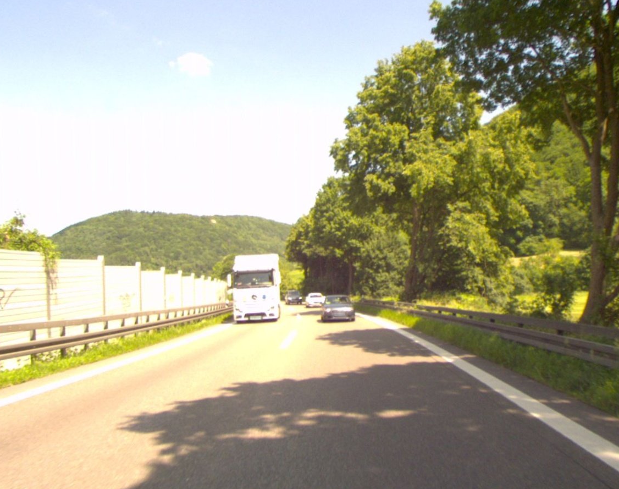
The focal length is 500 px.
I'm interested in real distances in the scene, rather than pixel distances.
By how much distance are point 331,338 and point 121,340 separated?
6.87 metres

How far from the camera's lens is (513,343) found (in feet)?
33.0

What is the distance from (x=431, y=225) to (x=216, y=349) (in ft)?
87.1

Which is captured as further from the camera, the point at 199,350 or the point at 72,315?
the point at 72,315

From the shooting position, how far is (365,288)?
5865 cm

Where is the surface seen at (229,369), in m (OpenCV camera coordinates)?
(-1.78, 2.90, 11.48)

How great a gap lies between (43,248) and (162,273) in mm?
11668

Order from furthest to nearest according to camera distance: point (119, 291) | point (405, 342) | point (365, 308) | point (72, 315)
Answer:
point (365, 308), point (119, 291), point (72, 315), point (405, 342)

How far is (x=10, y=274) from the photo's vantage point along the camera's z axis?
14127 millimetres

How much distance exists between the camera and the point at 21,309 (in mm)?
14506

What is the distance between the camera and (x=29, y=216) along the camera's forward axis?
15931mm

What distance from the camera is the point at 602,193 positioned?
1194 cm

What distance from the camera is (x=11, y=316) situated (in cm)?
1406

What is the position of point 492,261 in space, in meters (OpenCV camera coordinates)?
(12.00, 1.11, 31.57)

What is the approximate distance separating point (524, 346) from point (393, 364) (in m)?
2.72

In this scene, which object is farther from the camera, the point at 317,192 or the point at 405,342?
the point at 317,192

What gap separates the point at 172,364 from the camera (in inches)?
508

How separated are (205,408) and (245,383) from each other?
81.1 inches

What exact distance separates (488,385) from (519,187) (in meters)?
26.2

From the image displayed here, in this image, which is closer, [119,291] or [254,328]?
[119,291]

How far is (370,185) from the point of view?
99.6 feet

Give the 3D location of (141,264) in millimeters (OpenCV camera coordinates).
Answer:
(-7604, 1022, 23838)

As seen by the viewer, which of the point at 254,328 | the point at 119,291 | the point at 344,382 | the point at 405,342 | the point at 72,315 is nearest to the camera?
the point at 344,382
